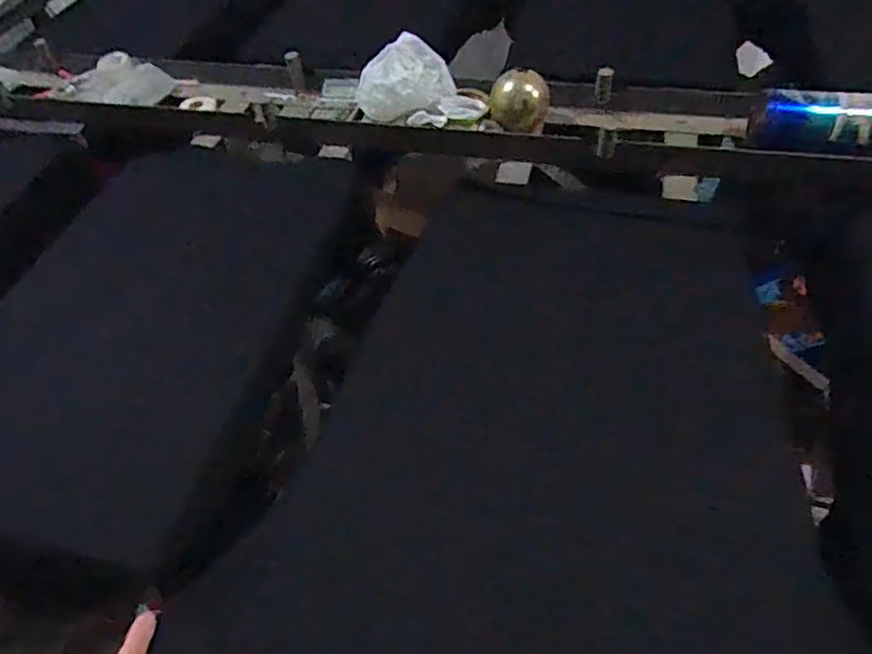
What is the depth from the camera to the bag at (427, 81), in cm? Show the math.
Edge pixels: (356, 103), (486, 104)
Physical size across the view ≈ 21.4 cm
Size in the image = sqrt((486 - 356)^2 + (104 - 103)^2) = 130 px
Focal length ≈ 590 px
Depth = focal length * physical size / size in the image = 590 * 21.4 / 130 = 97.1 cm
